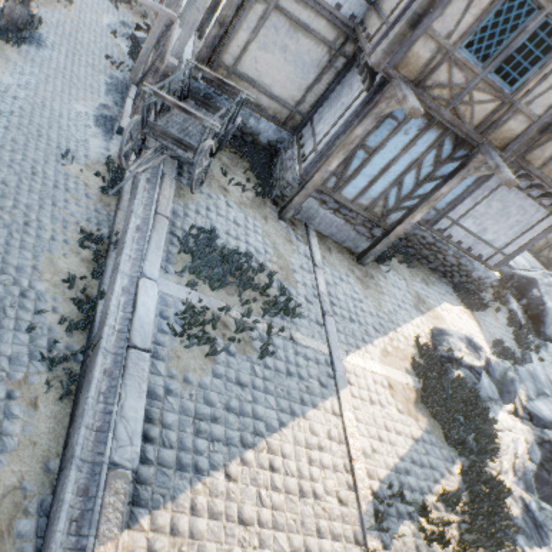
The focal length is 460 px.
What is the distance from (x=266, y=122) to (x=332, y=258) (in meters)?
4.08

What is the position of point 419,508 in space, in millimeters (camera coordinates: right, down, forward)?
(2323, 3798, 7912)

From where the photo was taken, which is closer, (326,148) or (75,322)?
(75,322)

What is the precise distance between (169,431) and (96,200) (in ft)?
21.8

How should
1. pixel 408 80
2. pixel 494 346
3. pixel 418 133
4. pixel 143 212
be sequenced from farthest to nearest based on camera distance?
pixel 494 346 > pixel 418 133 > pixel 408 80 > pixel 143 212

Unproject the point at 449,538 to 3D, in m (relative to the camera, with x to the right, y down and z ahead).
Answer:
(2.77, 4.22, 7.84)

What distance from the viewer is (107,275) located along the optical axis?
27.9 ft

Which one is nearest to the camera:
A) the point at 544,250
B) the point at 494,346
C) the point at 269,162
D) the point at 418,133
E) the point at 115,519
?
the point at 115,519

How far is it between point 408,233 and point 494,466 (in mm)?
6625

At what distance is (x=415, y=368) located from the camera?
10.7 metres

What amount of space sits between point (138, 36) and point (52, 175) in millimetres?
12759

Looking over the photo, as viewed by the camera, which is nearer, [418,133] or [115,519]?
[115,519]

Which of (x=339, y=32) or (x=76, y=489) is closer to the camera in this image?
(x=76, y=489)

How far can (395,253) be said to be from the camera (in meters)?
14.3

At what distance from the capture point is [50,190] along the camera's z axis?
9.94 m

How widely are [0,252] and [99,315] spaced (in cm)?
219

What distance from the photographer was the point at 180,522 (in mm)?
5547

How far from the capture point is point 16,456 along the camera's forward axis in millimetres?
5547

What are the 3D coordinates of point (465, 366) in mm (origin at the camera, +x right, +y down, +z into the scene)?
(4500, 2150, 11514)

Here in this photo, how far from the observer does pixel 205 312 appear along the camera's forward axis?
756 centimetres

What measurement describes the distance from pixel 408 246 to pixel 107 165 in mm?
9195

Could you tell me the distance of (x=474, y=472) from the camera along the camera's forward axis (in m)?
9.57

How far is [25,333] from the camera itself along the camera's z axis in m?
6.88
